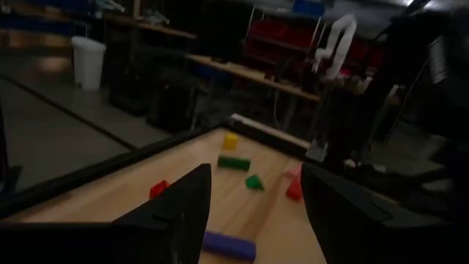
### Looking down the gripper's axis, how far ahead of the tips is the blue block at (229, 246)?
16 centimetres.

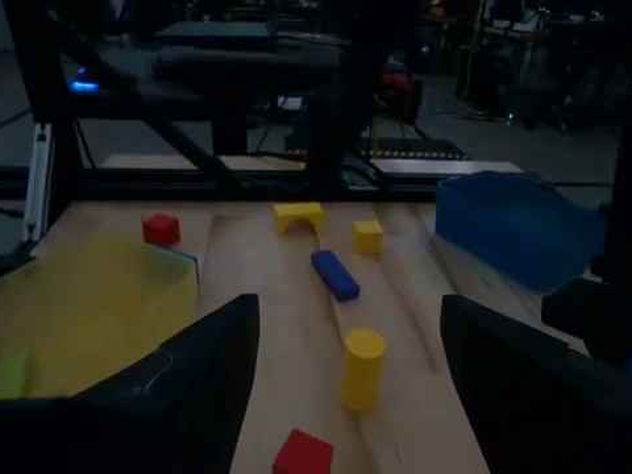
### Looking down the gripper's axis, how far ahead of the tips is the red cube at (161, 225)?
37 centimetres.

